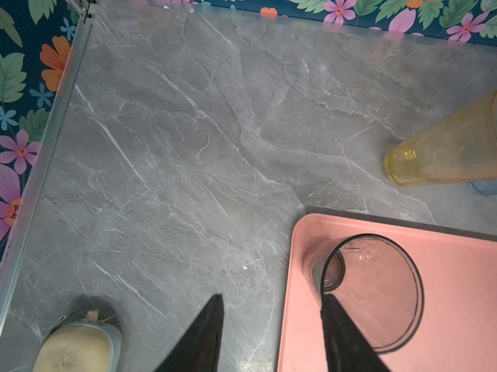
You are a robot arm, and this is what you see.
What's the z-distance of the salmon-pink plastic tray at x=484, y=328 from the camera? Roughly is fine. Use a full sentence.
The camera is separated from the salmon-pink plastic tray by 295 millimetres.

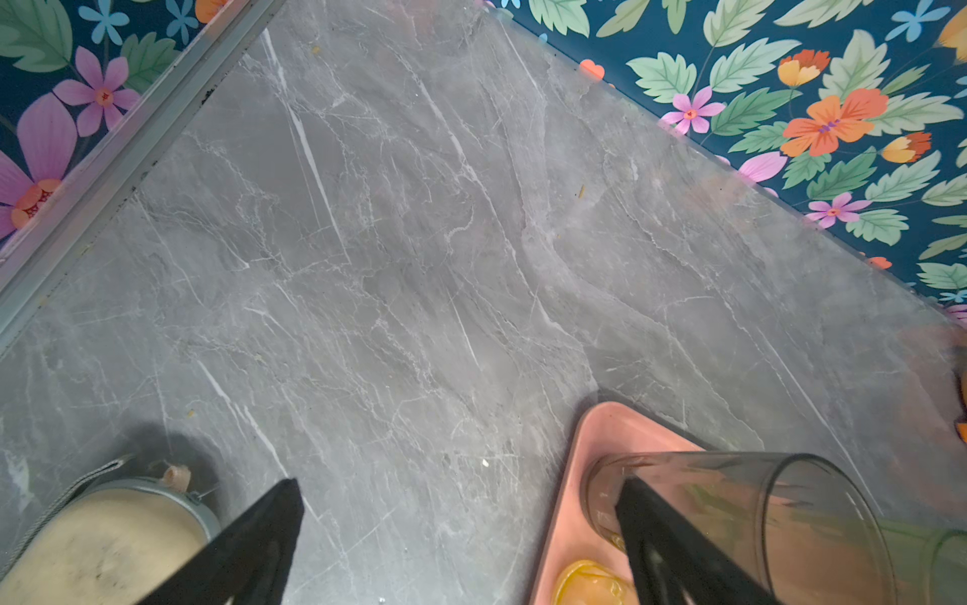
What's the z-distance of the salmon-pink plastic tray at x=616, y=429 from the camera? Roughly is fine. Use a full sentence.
The camera is separated from the salmon-pink plastic tray by 286 millimetres.

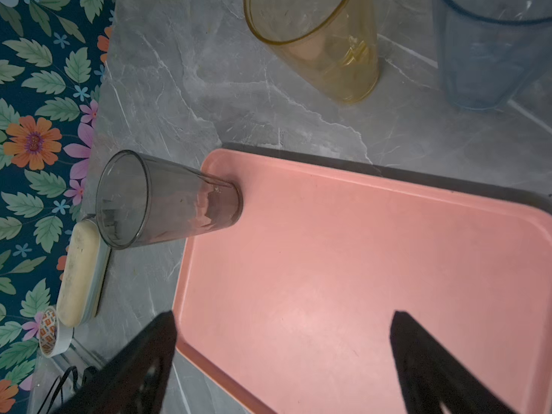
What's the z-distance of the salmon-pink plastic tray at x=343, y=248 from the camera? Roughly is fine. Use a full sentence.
The camera is separated from the salmon-pink plastic tray by 264 millimetres.

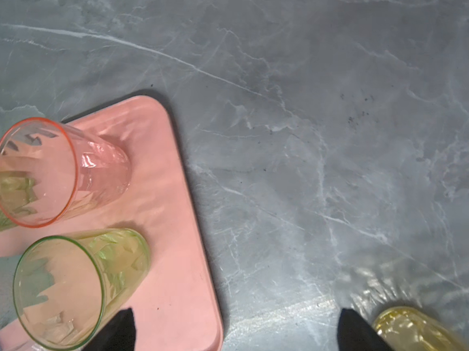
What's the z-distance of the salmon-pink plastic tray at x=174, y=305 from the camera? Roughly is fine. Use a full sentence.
The camera is separated from the salmon-pink plastic tray by 289 millimetres.

